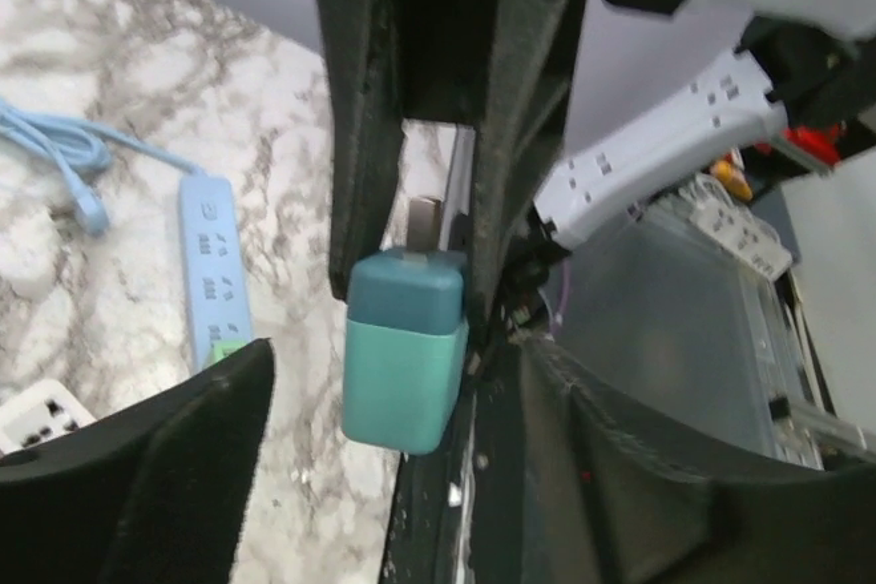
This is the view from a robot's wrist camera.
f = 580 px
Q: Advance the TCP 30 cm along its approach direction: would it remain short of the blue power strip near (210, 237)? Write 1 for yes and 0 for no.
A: 0
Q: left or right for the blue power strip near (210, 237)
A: left
